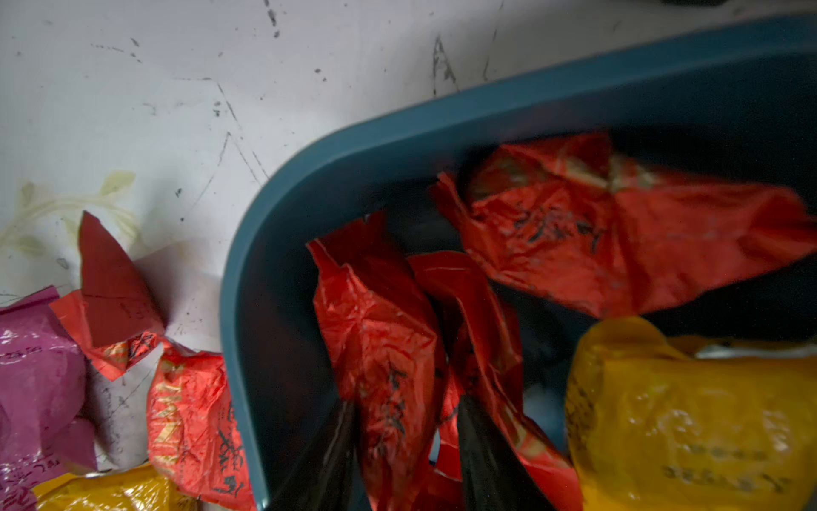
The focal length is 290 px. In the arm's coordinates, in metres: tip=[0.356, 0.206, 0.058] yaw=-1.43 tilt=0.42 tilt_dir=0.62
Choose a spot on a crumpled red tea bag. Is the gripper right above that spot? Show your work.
Crumpled red tea bag: pixel (388, 337)
Spot straight below the gripper: (406, 413)
Offset right in the picture ≈ -0.004 m
Offset up in the picture ≈ 0.027 m
Picture right, in the arm's axes = (cos(yaw), sin(yaw)) = (cos(-1.43), sin(-1.43)) = (0.140, -0.990)
Picture up, in the arm's axes = (-sin(yaw), cos(yaw)) = (0.990, 0.140)
Move = offset right * picture right + offset up * picture up = -0.004 * (0.140, -0.990) + 0.027 * (0.990, 0.140) = (0.026, 0.008) m
New position = tip + move = (0.356, 0.206) + (0.026, 0.008) = (0.382, 0.214) m
Length of the move = sqrt(0.026^2 + 0.008^2) = 0.027 m
Lined up (within 0.02 m)? 0.027 >= 0.02, so no
